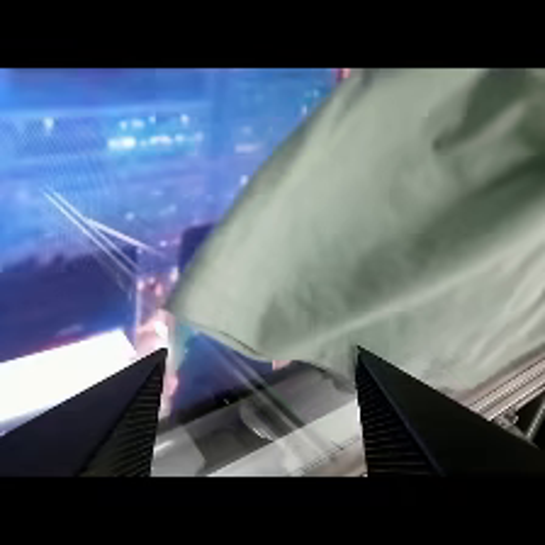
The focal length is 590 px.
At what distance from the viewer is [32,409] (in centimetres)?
22.0

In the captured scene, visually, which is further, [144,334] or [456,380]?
[456,380]

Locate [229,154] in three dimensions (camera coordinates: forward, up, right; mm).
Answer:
(223, 49, -9)

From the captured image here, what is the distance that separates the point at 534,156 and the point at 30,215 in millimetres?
294

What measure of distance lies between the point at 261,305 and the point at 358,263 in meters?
0.063

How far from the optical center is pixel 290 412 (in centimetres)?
32.4

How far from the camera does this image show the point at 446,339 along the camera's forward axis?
40.3cm

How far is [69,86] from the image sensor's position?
17.2cm

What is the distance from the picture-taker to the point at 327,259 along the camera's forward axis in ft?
0.970

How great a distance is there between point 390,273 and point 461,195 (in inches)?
2.53

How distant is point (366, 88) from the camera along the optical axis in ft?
0.821

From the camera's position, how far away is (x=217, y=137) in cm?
21.5

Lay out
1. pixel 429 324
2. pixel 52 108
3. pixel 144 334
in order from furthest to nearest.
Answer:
pixel 429 324 > pixel 144 334 > pixel 52 108

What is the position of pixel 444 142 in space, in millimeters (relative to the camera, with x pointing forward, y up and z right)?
(306, 73, 99)

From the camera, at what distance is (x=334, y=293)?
306mm

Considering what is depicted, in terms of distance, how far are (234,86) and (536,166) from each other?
23.1cm

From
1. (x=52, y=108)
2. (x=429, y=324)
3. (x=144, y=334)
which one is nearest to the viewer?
(x=52, y=108)

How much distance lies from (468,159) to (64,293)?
23.1 centimetres

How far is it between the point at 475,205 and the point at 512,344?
18.2 centimetres

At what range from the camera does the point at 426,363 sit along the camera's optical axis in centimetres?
40.3

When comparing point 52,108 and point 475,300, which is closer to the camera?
point 52,108

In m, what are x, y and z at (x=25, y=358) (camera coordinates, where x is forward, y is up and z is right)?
(0.206, -0.027, -0.081)
